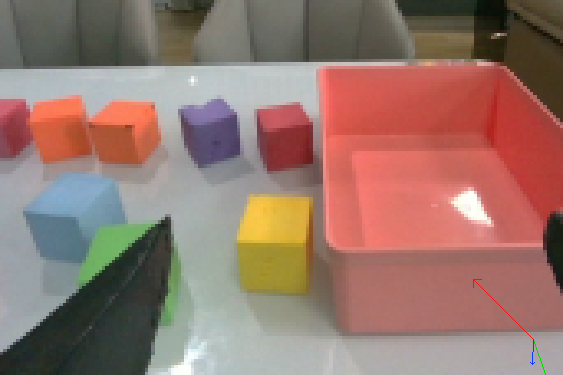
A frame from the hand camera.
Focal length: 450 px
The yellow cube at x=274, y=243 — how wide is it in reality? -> 6.2cm
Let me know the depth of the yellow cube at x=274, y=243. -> 37.3cm
